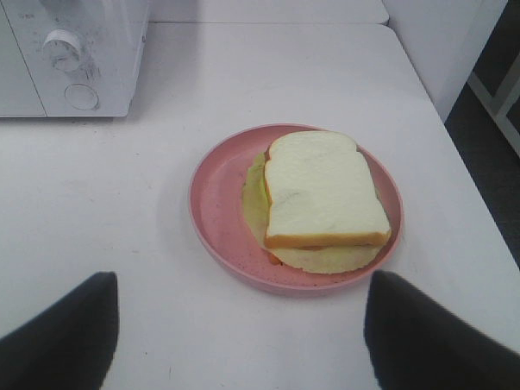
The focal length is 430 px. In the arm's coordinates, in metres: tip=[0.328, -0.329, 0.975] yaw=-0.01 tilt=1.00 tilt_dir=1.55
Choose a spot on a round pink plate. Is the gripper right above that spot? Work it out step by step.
Round pink plate: pixel (218, 217)
Where the gripper would land: below the picture
Gap right in the picture ≈ -0.014 m
Gap up in the picture ≈ 0.194 m
Picture right, in the arm's axes = (cos(yaw), sin(yaw)) = (cos(-0.01), sin(-0.01)) = (1.000, -0.010)
Picture up, in the arm's axes = (-sin(yaw), cos(yaw)) = (0.010, 1.000)
Move = gap right * picture right + gap up * picture up = -0.014 * (1.000, -0.010) + 0.194 * (0.010, 1.000) = (-0.012, 0.194) m
New position = tip + move = (0.328, -0.329) + (-0.012, 0.194) = (0.316, -0.135) m
Distance to move = sqrt((-0.012)^2 + 0.194^2) = 0.194 m
Lined up (within 0.02 m)? 0.194 >= 0.02, so no
